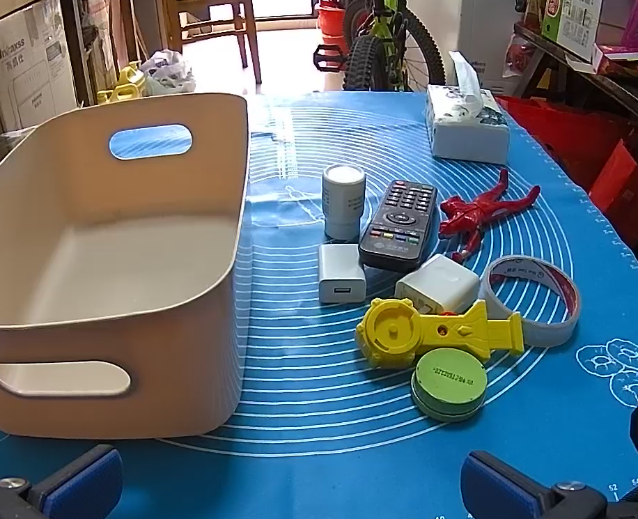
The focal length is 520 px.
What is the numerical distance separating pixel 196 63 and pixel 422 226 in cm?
236.8

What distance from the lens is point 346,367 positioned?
350 mm

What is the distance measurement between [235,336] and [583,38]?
1.170 metres

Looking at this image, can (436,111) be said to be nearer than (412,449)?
No

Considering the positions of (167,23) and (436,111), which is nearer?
(436,111)

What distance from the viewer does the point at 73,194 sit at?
0.473 meters

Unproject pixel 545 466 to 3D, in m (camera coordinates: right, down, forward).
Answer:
(0.143, 0.124, 0.283)

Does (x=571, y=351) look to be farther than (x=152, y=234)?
No

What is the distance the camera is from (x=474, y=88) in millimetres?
561

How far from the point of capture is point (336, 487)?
10.89 inches

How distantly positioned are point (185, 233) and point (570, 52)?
3.589ft

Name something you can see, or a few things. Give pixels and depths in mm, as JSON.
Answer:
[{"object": "table", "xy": [365, 501], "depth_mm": 269}, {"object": "bicycle", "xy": [382, 24], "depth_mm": 1173}, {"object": "empty bin", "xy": [72, 264], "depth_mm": 443}]

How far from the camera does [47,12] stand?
109.7 centimetres

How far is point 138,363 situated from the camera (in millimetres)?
241

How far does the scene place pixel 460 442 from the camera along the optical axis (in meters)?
0.300

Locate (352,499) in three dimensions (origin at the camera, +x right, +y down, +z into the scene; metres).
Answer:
(0.020, 0.134, 0.271)

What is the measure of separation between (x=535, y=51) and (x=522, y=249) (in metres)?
1.109

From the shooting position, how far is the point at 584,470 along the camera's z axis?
280 millimetres
